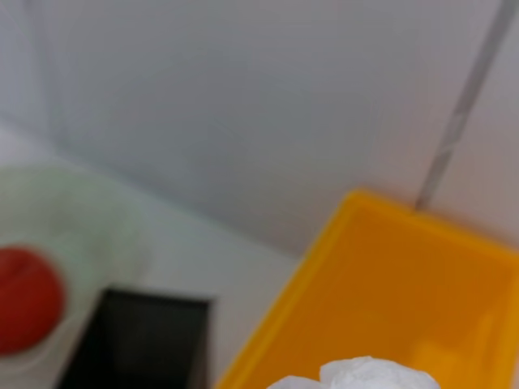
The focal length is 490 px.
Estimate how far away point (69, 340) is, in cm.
39.0
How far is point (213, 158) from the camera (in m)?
0.480
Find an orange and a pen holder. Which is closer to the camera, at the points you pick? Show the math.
Orange: pixel (28, 301), depth ~ 36.7 cm
Pen holder: pixel (137, 331), depth ~ 33.1 cm
Depths: 33.1 < 36.7
Answer: pen holder
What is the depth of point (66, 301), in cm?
40.1
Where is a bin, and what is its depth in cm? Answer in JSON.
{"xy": [405, 301], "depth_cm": 43.3}
